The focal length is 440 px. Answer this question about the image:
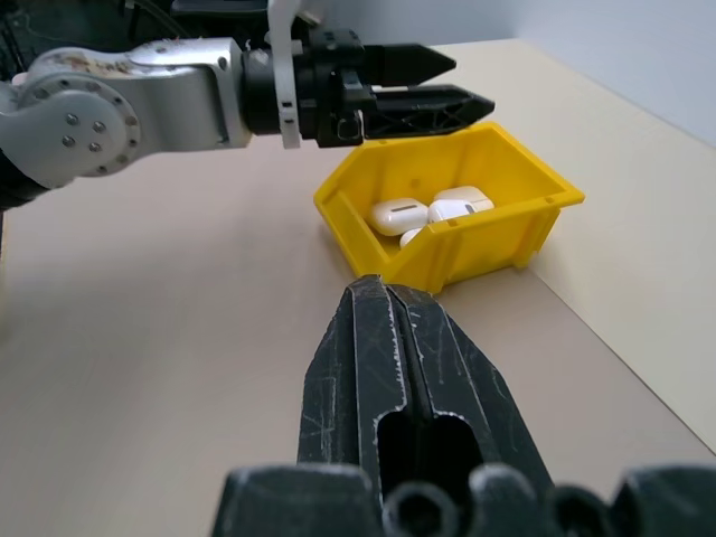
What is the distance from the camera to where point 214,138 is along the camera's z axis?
0.25 metres

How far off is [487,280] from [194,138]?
0.804 feet

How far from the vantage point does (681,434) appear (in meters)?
0.29

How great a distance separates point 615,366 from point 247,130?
1.000ft

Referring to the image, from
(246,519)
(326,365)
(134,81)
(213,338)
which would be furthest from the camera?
(213,338)

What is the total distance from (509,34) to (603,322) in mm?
609

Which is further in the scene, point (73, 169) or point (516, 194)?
point (516, 194)

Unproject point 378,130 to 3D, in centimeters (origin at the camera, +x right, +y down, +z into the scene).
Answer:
(1.6, -8.1, 25.9)

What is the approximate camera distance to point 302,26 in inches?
9.94

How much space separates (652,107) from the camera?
1.908 ft

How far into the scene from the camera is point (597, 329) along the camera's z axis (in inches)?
13.59

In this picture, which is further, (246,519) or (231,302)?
(231,302)

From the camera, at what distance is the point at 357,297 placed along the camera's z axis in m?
0.08

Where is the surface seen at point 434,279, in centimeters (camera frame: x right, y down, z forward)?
(5.8, 0.8, 31.2)

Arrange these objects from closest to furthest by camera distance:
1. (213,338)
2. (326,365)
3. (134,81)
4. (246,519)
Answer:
1. (246,519)
2. (326,365)
3. (134,81)
4. (213,338)

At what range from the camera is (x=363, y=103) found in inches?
9.45

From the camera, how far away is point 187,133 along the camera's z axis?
0.797 feet

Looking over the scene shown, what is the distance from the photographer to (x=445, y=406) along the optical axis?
2.36 inches

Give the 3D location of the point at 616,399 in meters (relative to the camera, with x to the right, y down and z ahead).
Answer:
(0.183, 0.091, 0.302)

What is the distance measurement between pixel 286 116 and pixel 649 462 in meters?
0.30

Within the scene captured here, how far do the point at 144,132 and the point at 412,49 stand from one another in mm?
167

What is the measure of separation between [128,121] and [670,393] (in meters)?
0.39

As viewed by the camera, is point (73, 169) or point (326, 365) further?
point (73, 169)
